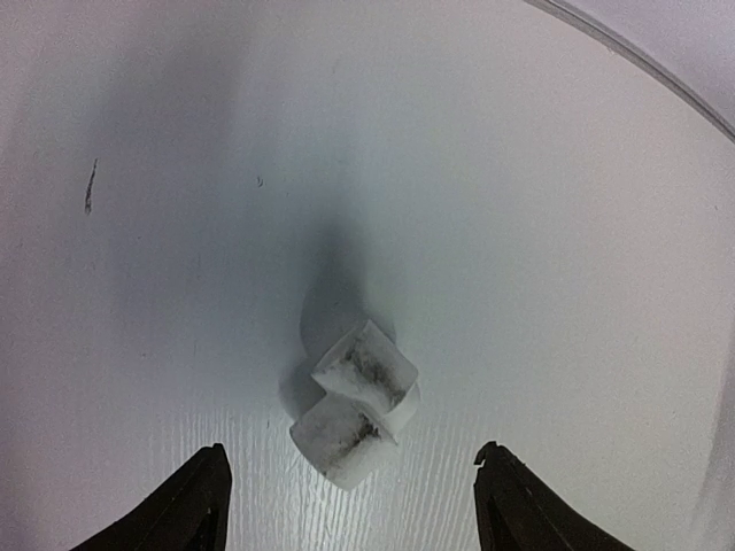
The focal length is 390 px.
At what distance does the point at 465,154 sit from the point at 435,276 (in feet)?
0.23

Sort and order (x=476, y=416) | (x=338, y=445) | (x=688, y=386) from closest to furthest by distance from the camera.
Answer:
(x=338, y=445), (x=476, y=416), (x=688, y=386)

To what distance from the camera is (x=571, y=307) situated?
0.21 m

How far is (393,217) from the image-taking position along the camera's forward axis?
0.619 ft

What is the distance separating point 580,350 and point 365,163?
0.565 feet

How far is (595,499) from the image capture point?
0.710 feet

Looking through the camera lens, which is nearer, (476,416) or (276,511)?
(276,511)

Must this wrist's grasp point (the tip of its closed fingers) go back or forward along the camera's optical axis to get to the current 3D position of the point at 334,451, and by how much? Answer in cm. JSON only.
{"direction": "forward", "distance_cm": 4.5}

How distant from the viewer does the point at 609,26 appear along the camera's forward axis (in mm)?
259

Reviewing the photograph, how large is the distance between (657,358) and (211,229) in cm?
31.8

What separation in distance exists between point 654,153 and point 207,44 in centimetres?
33.1

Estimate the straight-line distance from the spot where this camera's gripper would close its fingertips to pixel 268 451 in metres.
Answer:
0.09

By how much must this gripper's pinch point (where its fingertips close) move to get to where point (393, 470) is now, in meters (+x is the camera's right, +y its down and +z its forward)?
(0.018, 0.051, 0.087)

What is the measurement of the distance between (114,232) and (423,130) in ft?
0.53

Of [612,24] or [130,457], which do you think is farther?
[612,24]

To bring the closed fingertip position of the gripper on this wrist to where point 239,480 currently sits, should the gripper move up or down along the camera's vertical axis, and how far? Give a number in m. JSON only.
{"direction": "down", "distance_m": 0.050}

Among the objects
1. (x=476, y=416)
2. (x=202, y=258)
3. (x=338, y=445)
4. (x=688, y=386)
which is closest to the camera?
(x=338, y=445)

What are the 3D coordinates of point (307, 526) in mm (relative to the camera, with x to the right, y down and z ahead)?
(-26, 132, 170)

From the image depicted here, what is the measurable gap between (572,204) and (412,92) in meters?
0.12

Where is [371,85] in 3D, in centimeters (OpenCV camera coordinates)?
(0.7, -9.6, 19.0)

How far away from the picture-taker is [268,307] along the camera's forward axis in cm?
17.2

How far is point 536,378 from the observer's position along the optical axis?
0.673 feet

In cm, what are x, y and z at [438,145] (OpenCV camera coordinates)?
(4.2, -6.5, 19.7)

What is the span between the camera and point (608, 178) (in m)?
0.23

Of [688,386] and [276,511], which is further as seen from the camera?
[688,386]

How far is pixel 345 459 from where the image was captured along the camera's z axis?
13.9 centimetres

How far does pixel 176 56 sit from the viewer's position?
0.545 ft
